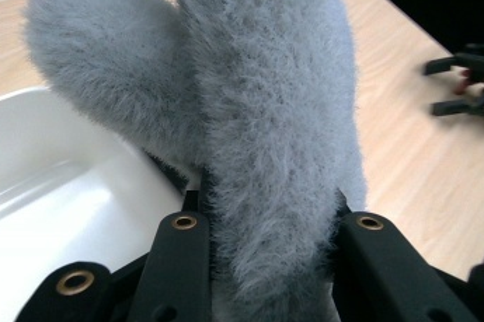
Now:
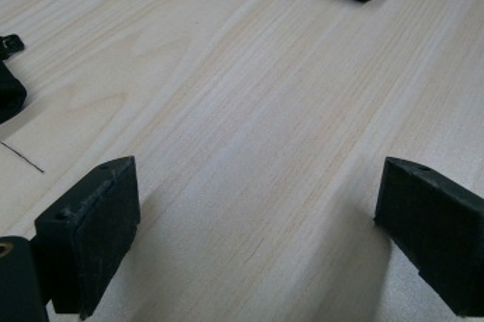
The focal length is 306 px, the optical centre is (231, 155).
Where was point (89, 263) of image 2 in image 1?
on the gripper
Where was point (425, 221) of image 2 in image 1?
on the gripper
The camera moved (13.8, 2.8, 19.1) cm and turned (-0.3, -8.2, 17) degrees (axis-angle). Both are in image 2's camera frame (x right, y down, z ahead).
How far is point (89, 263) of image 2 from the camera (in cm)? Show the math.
In image 1: it moves with the camera, so can't triangulate
Depth by eye ≈ 6.5 cm
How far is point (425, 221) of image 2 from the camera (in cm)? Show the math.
In image 1: it moves with the camera, so can't triangulate
Depth by eye ≈ 7.5 cm
